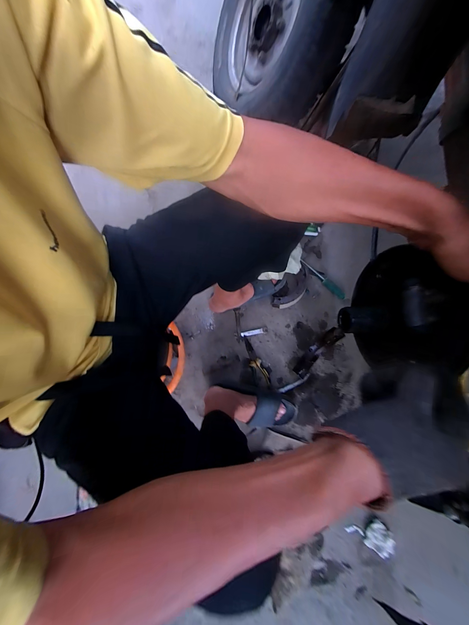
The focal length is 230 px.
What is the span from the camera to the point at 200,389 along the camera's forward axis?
0.762 m

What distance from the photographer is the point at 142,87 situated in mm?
178

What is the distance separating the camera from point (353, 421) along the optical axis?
0.191m

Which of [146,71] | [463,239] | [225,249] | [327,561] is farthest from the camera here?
[327,561]

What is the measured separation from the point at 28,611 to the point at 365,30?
1.888ft

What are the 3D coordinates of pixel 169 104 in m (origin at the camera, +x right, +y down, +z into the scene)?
(-0.055, -0.176, 0.194)

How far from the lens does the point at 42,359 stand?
0.243 metres

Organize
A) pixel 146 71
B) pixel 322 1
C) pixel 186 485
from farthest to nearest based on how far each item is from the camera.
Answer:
pixel 322 1, pixel 186 485, pixel 146 71

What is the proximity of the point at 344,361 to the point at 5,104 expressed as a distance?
2.854 ft

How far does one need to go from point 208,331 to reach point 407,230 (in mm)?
622

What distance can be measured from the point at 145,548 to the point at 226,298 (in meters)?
0.583

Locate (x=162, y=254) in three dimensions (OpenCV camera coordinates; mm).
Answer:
(-128, -104, 407)

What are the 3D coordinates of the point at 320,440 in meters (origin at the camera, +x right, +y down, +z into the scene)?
(0.079, 0.118, 0.207)

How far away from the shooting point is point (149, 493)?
21.2cm

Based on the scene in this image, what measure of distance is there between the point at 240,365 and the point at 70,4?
0.732 meters

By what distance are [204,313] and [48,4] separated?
2.289 ft

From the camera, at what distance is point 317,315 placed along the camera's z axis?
2.647 ft

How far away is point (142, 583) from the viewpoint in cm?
16.4

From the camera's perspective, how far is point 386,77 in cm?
29.6

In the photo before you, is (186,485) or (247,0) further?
(247,0)

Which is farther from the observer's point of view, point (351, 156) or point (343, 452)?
point (351, 156)

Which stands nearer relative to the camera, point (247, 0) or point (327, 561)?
point (327, 561)

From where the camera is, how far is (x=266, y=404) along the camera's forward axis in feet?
2.192
